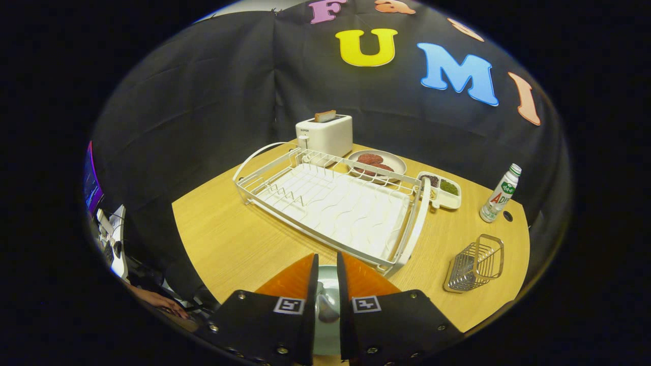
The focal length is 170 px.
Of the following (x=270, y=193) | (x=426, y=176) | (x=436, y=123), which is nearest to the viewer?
(x=270, y=193)

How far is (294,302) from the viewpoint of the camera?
2.56 inches

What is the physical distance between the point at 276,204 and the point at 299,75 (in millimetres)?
796

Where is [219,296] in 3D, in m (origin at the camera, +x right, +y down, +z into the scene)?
(-0.193, 0.212, 0.179)

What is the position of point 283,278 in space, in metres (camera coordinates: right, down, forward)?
(-0.032, 0.069, 0.094)

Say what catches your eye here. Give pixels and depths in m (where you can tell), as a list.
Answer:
- small bottle [501,194]
- wire basket [475,264]
- white toaster [325,133]: 0.463 m
- pale green plate [325,340]
- grey metal spoon [327,307]
- divided dish [441,189]: 0.414 m

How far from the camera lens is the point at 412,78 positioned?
0.47 m

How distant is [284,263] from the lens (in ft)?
0.86

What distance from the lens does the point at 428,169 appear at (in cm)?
54.4

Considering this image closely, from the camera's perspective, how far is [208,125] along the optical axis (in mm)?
588

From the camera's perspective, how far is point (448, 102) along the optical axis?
44.3cm

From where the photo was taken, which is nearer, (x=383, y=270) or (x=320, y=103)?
(x=383, y=270)

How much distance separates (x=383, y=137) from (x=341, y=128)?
0.29 m

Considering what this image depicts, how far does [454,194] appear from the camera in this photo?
0.40 meters

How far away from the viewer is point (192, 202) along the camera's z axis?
0.41 m

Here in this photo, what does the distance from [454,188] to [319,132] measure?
46.2cm

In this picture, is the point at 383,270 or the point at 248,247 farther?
the point at 248,247

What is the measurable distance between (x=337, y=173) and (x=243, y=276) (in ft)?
1.27
